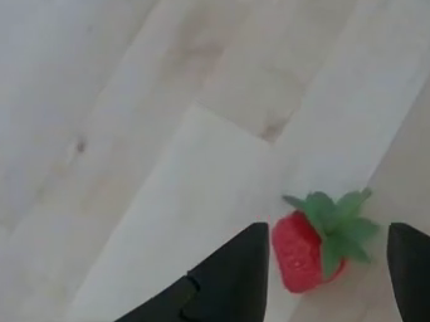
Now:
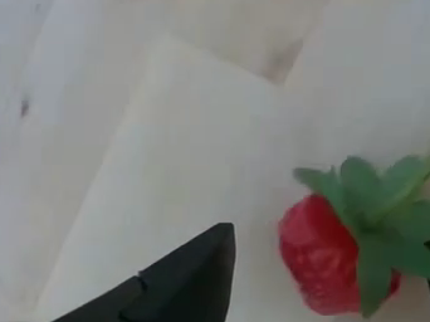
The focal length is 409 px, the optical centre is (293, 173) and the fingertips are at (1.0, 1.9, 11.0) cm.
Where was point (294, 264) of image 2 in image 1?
[280, 251]
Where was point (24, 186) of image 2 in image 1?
[73, 205]
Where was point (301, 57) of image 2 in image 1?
[287, 127]
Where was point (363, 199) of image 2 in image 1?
[325, 214]
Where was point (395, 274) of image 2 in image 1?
[343, 259]
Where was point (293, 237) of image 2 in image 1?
[282, 235]
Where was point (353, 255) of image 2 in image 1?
[318, 246]
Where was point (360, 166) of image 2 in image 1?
[322, 195]
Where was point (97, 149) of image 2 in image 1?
[136, 180]
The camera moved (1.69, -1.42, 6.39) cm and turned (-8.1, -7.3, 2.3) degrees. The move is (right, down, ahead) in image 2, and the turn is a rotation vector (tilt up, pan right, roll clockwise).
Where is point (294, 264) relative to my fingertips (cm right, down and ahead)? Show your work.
Match in image 1: (280, 251)
Lens distortion: small
With the camera's turn undone = (280, 251) rotated by (8.1, 7.3, -2.3) degrees = (334, 192)
Shift in y = 192 - 264 = -72 px
Pixels from centre = 192 - 173 = 19 px
Depth = (focal length * move down - pixels from centre * move ahead) / shift = (409 * (-1.42) - 19 * 6.39) / (-72) = (-580.78 - 121.41) / (-72) = -702.19 / (-72) = 9.8 cm
Right of the camera = (x - centre x) * depth / focal length = (294 - 293) * 9.8 / 409 = 0.0 cm
Down from the camera = (y - centre y) * depth / focal length = (264 - 173) * 9.8 / 409 = 2.2 cm
Offset = (right, down, depth) - fingertips = (0.0, 2.2, 9.8) - (1.0, 1.9, 11.0) = (-1.0, 0.3, -1.2) cm
Between the fingers? yes
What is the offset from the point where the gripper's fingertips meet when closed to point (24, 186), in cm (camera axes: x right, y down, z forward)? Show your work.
Match in image 1: (73, 205)
Lens distortion: small
With the camera's turn undone = (73, 205) rotated by (8.1, 7.3, -2.3) degrees = (137, 154)
Shift in x = 137 - 24 = 113 px
Pixels from centre = 137 - 293 = -156 px
Depth = (focal length * move right - pixels from centre * move ahead) / shift = (409 * 1.69 - (-156) * 6.39) / 113 = (691.21 - (-996.84)) / 113 = 1688.05 / 113 = 14.9 cm
Right of the camera = (x - centre x) * depth / focal length = (24 - 293) * 14.9 / 409 = -9.8 cm
Down from the camera = (y - centre y) * depth / focal length = (186 - 173) * 14.9 / 409 = 0.5 cm
Offset = (right, down, depth) - fingertips = (-9.8, 0.5, 14.9) - (1.0, 1.9, 11.0) = (-10.8, -1.4, 3.9) cm
Between the fingers? no
